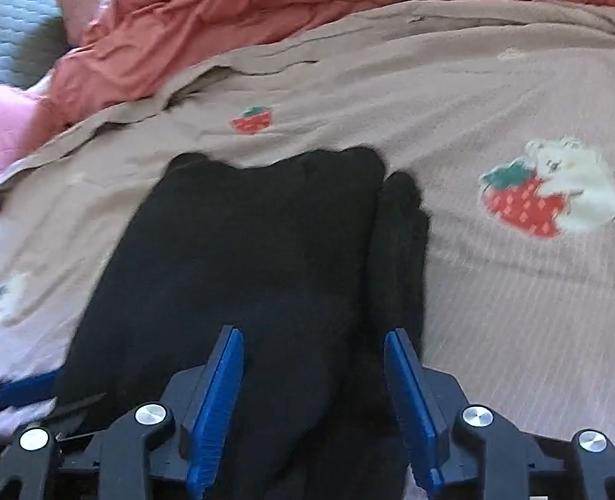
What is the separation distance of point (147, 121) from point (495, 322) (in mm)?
559

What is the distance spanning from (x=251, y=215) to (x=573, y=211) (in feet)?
0.621

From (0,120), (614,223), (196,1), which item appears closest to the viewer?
(614,223)

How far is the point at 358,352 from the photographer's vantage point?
0.166m

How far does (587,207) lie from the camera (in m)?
0.195

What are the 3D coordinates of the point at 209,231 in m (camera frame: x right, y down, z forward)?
(-0.056, -0.011, 0.225)

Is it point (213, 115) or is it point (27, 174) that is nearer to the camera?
point (213, 115)

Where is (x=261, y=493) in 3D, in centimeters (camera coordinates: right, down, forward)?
(-1.8, 9.7, 13.8)

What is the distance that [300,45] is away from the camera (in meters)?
0.480

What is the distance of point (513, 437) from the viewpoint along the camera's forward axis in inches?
2.61

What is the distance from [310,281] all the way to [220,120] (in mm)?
318

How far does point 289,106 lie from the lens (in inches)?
15.89

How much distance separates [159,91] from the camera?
561 mm

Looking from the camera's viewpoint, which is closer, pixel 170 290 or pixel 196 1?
pixel 170 290

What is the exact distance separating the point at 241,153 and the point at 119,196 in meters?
0.152

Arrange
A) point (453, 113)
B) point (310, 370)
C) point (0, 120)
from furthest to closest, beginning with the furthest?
point (0, 120), point (453, 113), point (310, 370)

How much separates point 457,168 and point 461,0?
0.258 m

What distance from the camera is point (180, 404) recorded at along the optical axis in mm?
87

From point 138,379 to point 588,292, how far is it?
0.739 feet

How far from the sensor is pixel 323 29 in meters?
0.468

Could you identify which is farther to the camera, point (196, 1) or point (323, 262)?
point (196, 1)

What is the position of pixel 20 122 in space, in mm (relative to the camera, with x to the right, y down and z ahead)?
(-652, -283, 707)

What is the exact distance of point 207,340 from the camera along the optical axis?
6.84 inches
